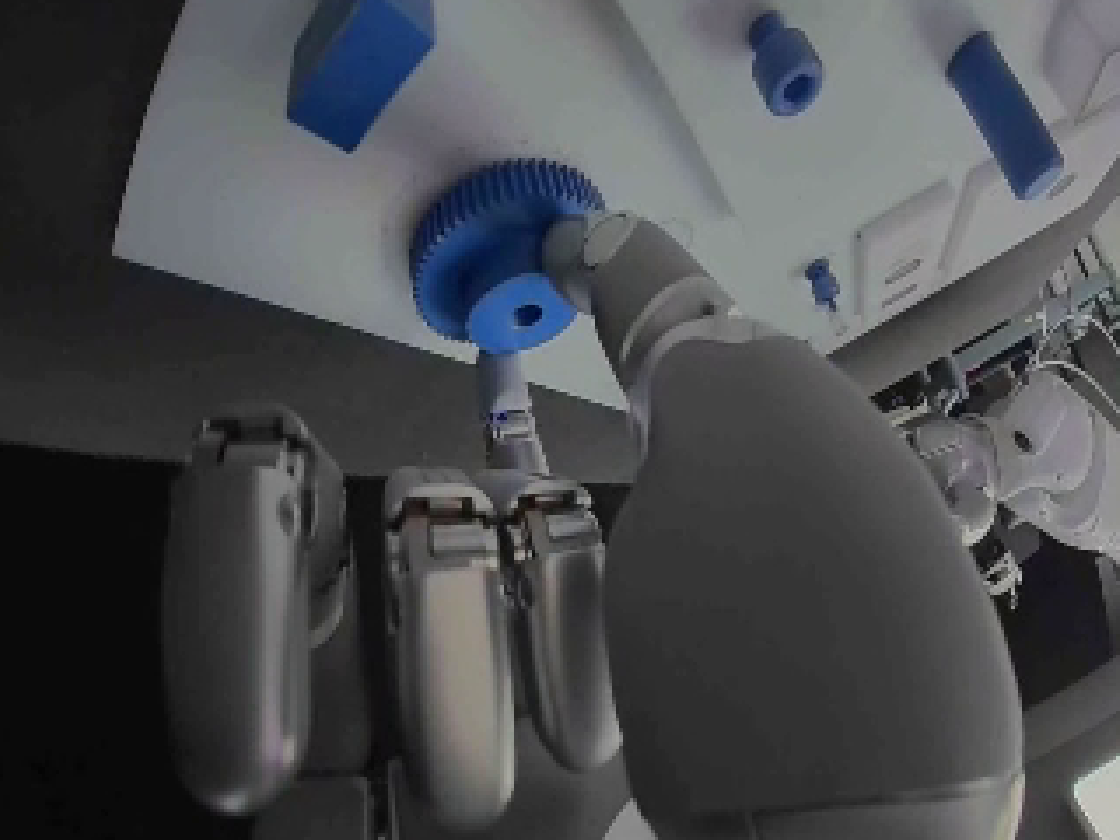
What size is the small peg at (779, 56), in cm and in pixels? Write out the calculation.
Actual span ≈ 1.7 cm
Endpoints: (760, 18), (806, 108)
Span in pixels = √((806 − 760)² + (108 − 18)²) = 101 px
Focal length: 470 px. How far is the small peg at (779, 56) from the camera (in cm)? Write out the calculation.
Distance = focal length × actual span / span in pixels = 470 × 1.7 / 101 = 7.9 cm
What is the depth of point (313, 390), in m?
0.164
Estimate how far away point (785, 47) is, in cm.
7.6
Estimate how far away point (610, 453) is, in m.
0.392
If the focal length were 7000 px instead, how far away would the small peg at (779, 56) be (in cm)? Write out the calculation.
Distance = focal length × actual span / span in pixels = 7000 × 1.7 / 101 = 117.8 cm
